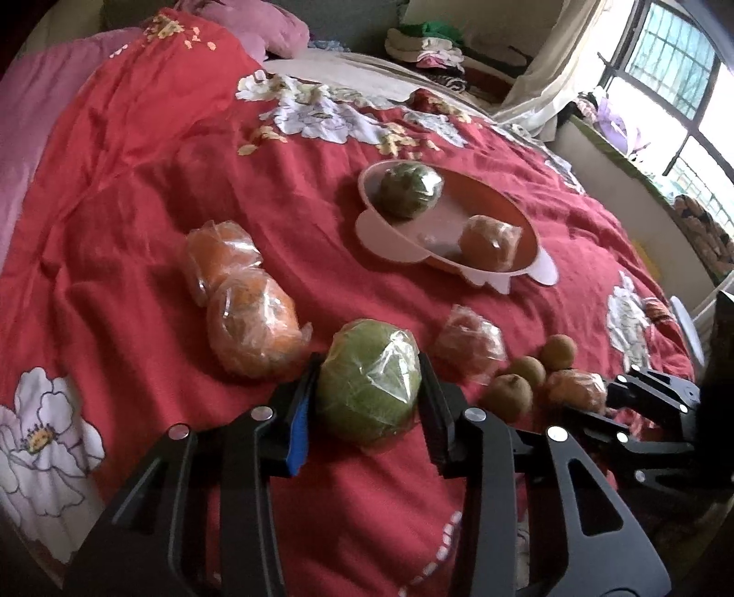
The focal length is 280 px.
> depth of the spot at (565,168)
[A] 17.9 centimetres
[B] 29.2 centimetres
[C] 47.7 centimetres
C
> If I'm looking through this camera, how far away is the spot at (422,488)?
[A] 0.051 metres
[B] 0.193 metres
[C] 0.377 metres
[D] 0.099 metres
D
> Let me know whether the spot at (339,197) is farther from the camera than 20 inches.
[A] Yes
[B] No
B
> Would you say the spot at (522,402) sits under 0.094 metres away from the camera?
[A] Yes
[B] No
B
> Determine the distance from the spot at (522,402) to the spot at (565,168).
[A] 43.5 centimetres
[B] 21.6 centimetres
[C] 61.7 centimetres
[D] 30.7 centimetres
C
